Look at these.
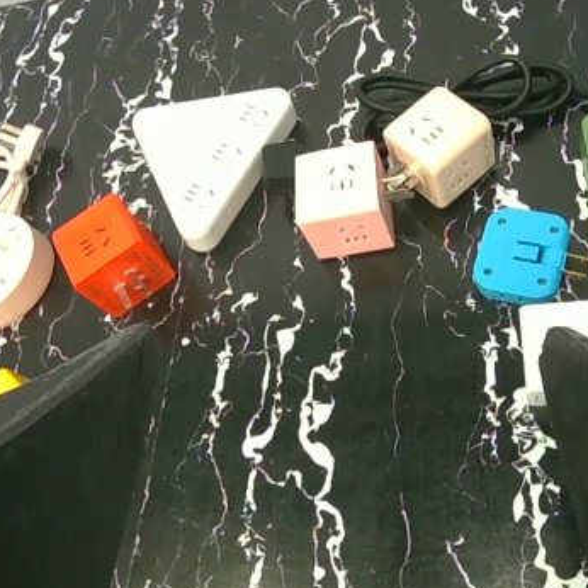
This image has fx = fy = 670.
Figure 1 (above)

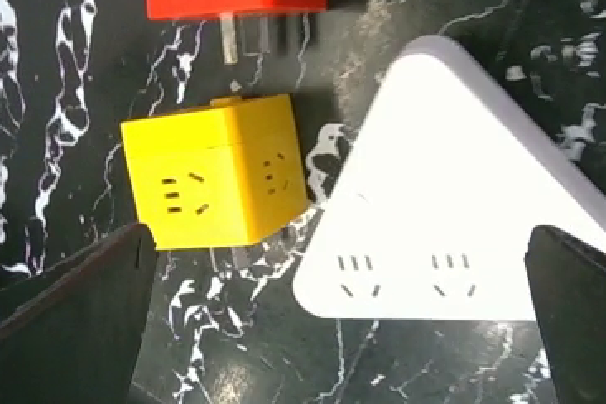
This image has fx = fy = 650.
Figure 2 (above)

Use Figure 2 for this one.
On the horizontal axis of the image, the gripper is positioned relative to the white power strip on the left.
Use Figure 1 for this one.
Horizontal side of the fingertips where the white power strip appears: left
